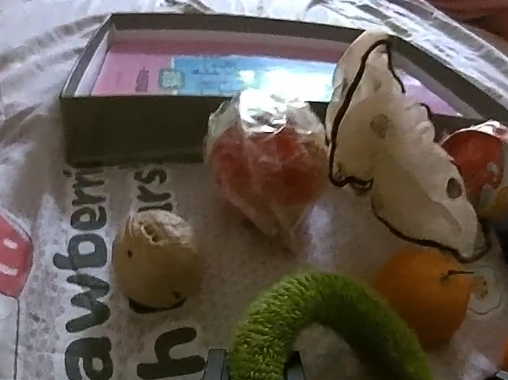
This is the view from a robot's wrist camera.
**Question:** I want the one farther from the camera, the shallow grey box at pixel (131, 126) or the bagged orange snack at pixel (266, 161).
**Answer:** The shallow grey box.

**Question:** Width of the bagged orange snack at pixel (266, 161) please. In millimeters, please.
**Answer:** 52mm.

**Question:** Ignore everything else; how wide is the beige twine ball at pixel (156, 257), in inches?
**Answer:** 1.2in.

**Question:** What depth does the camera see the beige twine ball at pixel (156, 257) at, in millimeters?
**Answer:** 143mm.

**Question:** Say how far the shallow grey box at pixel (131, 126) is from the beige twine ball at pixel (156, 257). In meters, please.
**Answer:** 0.100m.

